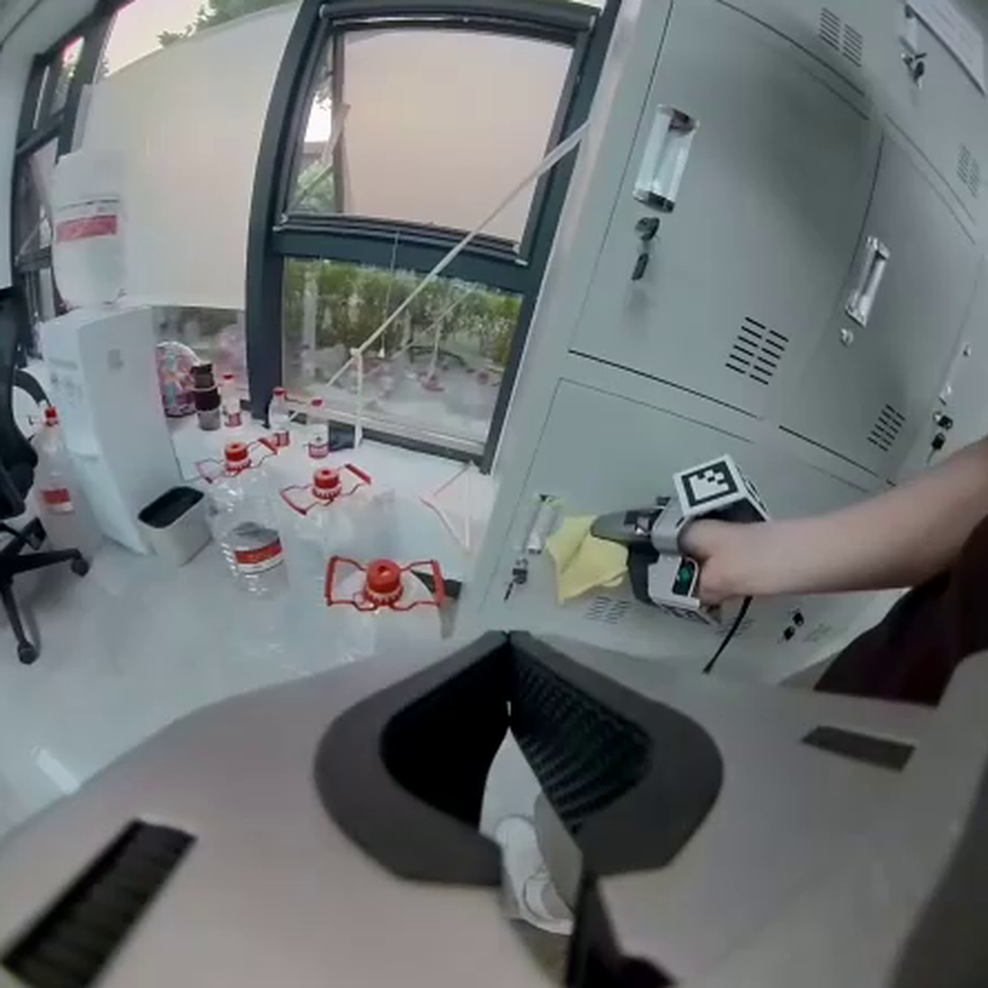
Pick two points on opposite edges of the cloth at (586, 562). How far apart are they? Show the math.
True size: about 9.8 cm
Opposite edges: (572, 516), (595, 588)
Size in pixels = sqrt((595 - 572)^2 + (588 - 516)^2) = 76 px
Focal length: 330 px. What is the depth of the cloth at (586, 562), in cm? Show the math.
Distance from the camera = focal length * true size / size in pixels = 330 * 9.8 / 76 = 42.6 cm
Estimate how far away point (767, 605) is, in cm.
50.9
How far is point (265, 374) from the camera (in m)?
1.10
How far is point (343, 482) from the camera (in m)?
0.85
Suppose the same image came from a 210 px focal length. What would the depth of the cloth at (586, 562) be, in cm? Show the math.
Distance from the camera = focal length * true size / size in pixels = 210 * 9.8 / 76 = 27.1 cm
